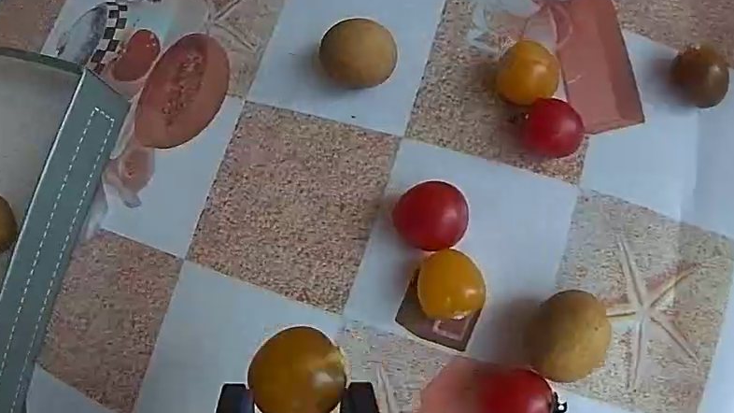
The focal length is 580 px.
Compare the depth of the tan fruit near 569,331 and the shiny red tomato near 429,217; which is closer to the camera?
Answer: the tan fruit
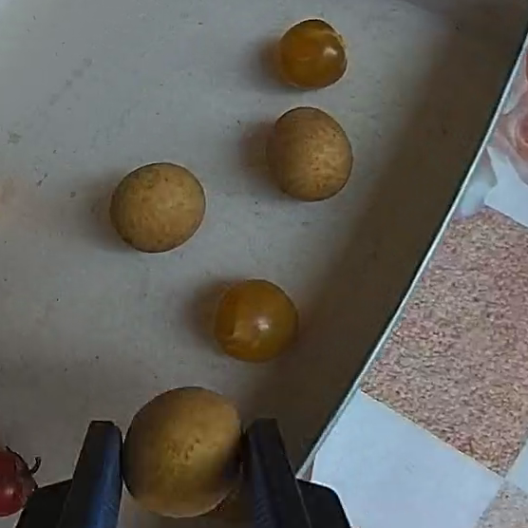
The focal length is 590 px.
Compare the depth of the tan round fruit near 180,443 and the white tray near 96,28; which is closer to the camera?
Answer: the tan round fruit
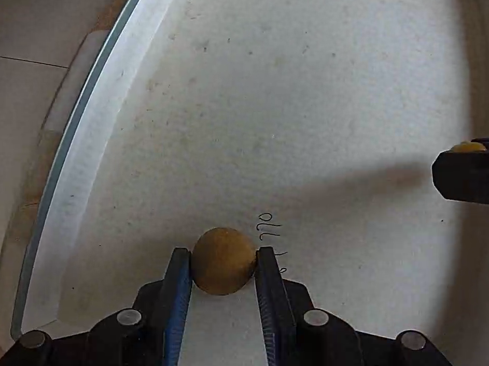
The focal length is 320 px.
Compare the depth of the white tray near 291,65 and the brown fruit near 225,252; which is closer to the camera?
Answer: the brown fruit
